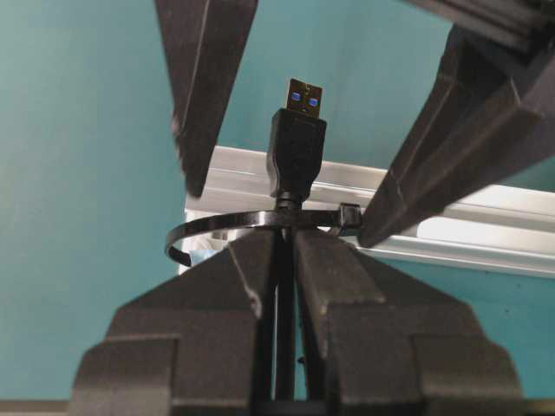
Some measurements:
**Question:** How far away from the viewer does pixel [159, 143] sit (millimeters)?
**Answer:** approximately 242 mm

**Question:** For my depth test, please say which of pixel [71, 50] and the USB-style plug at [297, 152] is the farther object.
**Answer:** pixel [71, 50]

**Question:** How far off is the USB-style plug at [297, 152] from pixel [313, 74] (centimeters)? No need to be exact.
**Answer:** approximately 11 cm

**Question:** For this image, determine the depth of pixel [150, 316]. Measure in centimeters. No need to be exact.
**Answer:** approximately 8 cm

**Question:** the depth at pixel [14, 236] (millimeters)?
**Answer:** approximately 221 mm

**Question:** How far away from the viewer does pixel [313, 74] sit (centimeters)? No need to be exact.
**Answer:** approximately 26 cm

